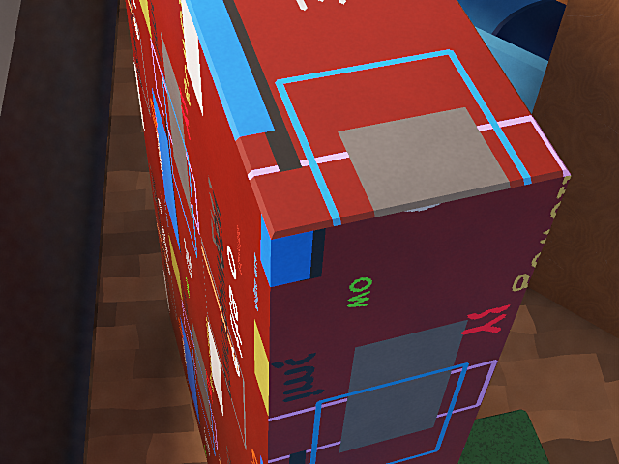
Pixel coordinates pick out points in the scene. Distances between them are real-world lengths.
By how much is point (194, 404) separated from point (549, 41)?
33.8 cm

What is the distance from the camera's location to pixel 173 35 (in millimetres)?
209

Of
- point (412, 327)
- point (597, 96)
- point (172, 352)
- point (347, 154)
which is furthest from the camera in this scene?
point (172, 352)

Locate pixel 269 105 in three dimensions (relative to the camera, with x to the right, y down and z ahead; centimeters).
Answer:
(-0.7, -2.2, 16.0)

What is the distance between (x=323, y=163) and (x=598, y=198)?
0.309 metres

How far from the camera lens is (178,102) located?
228mm

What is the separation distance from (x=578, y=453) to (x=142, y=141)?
31.0cm

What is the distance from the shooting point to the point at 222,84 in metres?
0.163

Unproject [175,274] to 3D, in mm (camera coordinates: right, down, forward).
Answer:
(-55, 17, 371)

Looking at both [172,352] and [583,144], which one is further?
[172,352]

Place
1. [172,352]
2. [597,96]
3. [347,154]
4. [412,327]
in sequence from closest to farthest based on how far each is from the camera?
1. [347,154]
2. [412,327]
3. [597,96]
4. [172,352]

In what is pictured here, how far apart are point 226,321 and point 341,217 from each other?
8.8 cm

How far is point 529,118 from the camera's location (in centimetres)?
16.1

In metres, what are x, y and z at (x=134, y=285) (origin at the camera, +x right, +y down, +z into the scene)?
(-0.095, 0.029, 0.494)

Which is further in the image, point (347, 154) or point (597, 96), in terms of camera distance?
point (597, 96)

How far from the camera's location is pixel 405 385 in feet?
0.644

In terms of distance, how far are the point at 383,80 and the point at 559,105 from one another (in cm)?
26.5

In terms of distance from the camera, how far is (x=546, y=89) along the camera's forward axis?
16.05 inches

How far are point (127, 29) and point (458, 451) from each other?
1.540ft

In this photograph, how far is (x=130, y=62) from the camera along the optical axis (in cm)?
60.8

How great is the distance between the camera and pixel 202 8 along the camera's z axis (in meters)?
0.176

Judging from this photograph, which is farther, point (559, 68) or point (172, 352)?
point (172, 352)

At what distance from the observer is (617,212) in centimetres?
42.8
